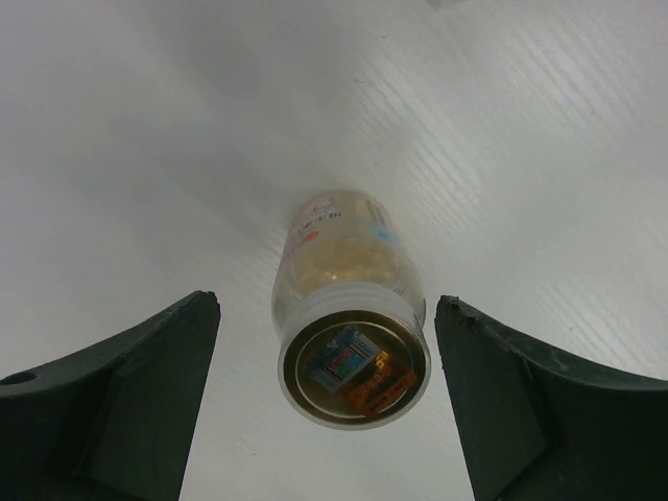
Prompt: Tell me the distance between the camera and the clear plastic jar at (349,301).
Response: 9.6 centimeters.

